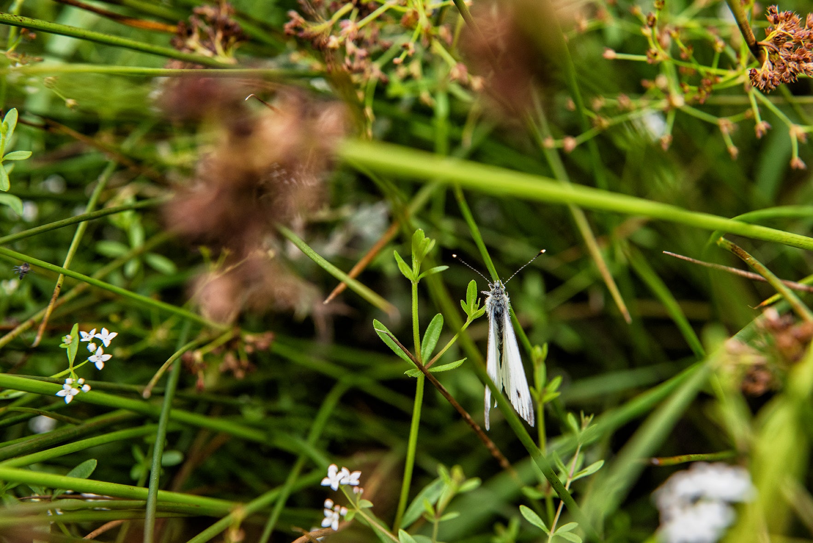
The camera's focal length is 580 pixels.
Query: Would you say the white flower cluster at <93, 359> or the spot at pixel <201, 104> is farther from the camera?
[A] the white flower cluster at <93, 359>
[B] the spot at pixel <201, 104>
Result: [B]
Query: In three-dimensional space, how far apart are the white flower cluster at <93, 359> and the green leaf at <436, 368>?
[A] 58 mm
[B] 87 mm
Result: [A]
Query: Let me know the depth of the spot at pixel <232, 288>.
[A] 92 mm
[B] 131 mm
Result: [B]
